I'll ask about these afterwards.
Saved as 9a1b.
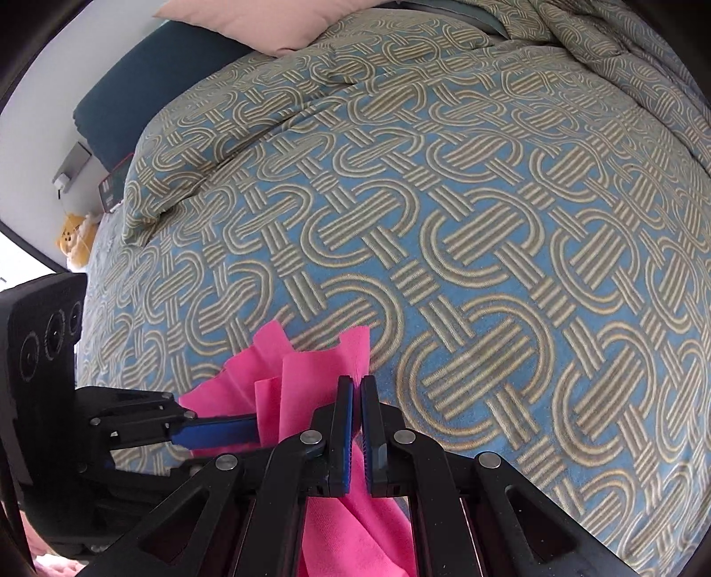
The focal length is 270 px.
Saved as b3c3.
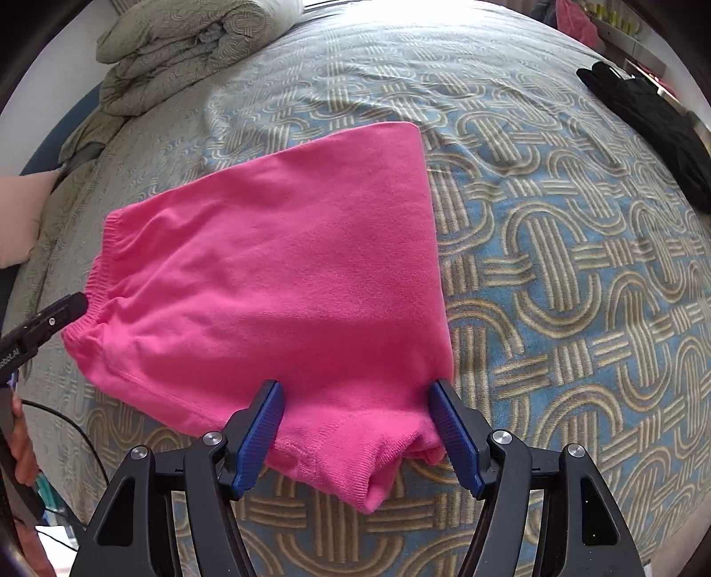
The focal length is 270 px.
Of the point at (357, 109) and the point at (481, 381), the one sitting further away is the point at (357, 109).
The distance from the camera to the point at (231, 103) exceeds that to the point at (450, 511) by 0.205 m.
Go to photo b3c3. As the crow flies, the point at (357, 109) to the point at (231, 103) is 0.255 m.
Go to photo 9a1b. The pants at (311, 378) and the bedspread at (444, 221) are 0.122 m apart.
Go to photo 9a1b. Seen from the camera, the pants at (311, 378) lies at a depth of 0.131 m.
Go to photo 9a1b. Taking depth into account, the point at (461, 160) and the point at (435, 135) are 0.041 m apart.
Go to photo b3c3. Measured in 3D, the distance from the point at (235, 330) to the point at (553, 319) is 0.164 m.
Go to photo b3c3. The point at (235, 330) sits 0.121 m from the camera.
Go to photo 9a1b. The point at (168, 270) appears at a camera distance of 0.215 m.
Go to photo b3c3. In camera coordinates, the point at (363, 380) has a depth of 0.111 m.
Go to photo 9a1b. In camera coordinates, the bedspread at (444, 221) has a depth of 0.159 m.
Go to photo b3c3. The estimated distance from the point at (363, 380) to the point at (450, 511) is 0.080 m.
